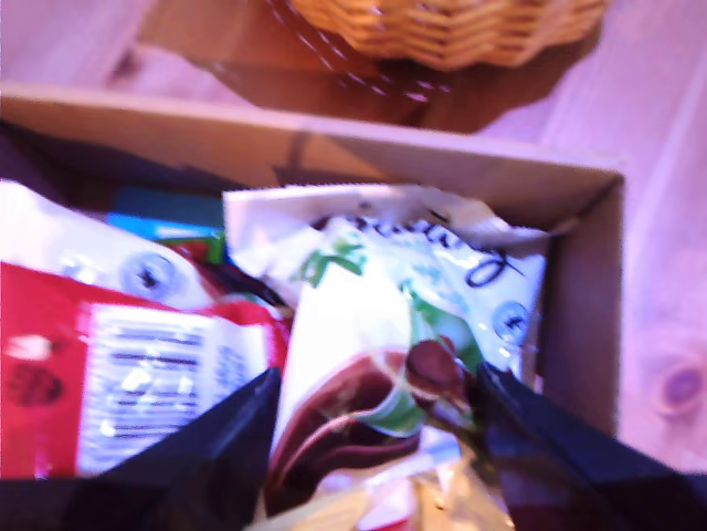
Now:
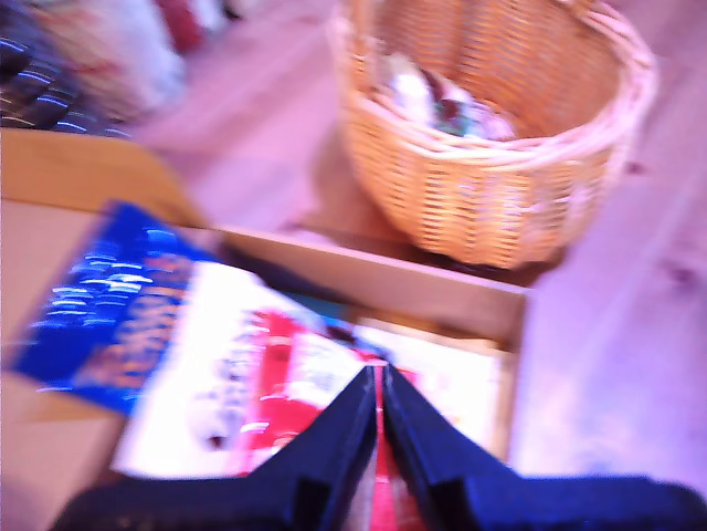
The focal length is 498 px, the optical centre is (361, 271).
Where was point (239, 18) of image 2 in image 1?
out of view
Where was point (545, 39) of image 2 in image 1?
out of view
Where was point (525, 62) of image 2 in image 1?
out of view
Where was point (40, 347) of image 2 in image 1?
out of view
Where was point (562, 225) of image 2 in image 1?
out of view
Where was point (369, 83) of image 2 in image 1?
out of view
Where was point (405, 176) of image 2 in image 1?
out of view
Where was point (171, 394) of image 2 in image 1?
out of view
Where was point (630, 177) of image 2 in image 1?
out of view
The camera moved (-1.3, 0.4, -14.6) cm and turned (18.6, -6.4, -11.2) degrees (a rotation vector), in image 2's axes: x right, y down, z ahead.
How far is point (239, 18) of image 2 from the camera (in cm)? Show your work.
Match in image 1: out of view, so can't triangulate
Estimated depth: about 56.2 cm
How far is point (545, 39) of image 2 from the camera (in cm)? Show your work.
Match in image 1: out of view, so can't triangulate
Estimated depth: about 38.0 cm
